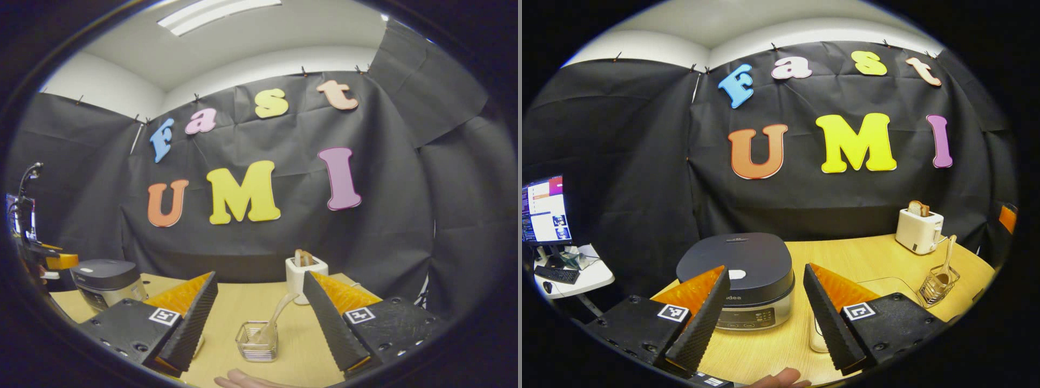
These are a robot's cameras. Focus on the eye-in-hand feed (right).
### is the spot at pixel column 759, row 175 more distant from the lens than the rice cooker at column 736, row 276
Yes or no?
Yes.

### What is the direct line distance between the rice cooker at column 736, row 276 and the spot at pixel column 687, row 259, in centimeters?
My estimate is 11.9 cm.

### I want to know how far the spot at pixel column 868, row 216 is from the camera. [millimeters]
Around 666 mm.

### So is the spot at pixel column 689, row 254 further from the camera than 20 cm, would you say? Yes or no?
Yes.

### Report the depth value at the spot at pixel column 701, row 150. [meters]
Somewhere near 0.827 m.

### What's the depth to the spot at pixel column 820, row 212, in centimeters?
Its depth is about 71.2 cm.

